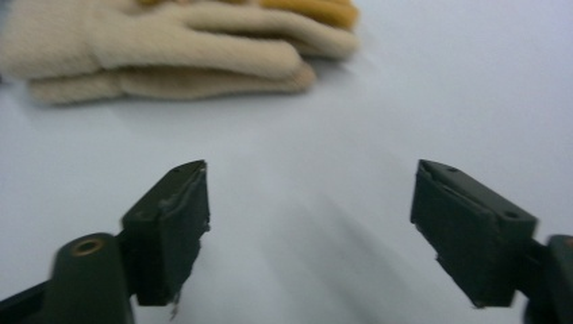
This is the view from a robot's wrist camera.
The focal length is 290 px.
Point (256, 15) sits 160 mm from the camera.
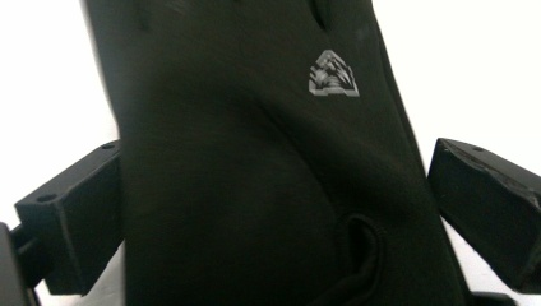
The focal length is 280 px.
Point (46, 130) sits 103 mm from the camera.
